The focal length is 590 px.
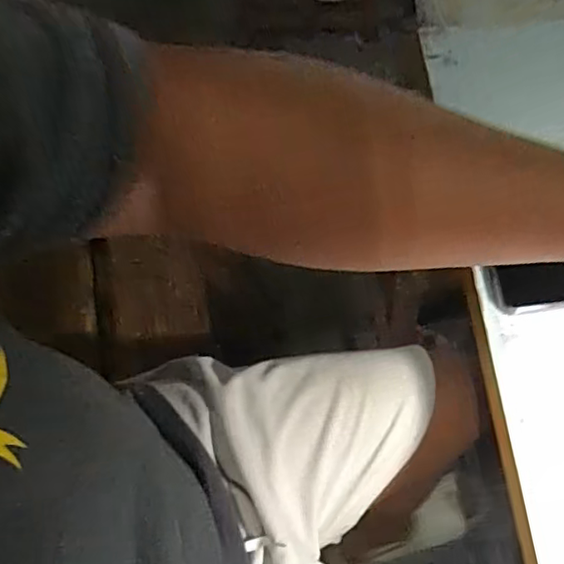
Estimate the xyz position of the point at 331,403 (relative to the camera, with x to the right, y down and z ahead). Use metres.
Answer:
(0.048, 0.113, 0.524)

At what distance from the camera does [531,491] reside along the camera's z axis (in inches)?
16.66

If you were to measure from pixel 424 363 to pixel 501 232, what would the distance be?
306 millimetres

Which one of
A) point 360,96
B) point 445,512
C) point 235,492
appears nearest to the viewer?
point 360,96

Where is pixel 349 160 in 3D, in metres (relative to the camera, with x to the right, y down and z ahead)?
(0.033, -0.052, 0.275)

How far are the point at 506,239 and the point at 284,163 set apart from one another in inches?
4.32

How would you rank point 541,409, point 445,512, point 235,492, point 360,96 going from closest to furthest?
1. point 360,96
2. point 541,409
3. point 235,492
4. point 445,512

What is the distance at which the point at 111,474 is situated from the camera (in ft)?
1.09

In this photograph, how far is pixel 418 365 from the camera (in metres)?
0.55

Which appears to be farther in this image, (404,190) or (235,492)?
(235,492)

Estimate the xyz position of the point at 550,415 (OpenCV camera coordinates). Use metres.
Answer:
(0.222, 0.110, 0.444)

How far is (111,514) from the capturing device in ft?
1.07

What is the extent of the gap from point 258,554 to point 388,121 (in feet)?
1.17

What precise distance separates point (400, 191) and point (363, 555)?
31.63 inches

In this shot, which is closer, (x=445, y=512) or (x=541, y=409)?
(x=541, y=409)

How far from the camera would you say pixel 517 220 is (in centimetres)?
26.7

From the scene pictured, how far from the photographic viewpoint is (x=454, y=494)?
0.95 meters

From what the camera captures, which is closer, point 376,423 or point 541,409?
point 541,409

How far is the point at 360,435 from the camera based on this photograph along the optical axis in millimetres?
527

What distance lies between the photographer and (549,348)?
0.47 meters

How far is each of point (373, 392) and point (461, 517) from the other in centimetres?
51.6

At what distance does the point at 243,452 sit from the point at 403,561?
0.67 m

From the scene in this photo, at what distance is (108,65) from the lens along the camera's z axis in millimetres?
273
